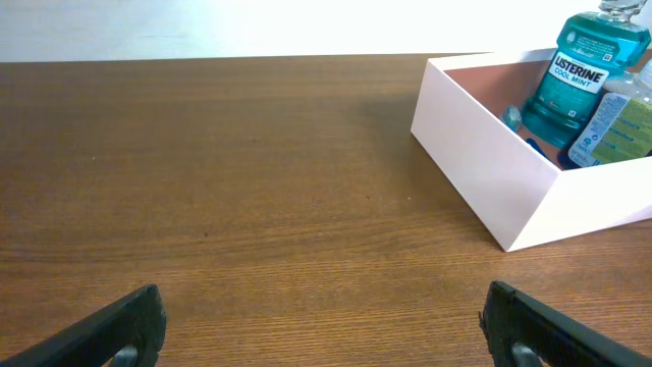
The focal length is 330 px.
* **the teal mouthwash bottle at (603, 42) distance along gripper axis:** 11 inches
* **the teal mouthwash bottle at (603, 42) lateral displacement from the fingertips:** 11 inches to the right
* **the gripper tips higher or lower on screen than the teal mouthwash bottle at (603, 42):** lower
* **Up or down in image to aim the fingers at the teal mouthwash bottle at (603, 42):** up
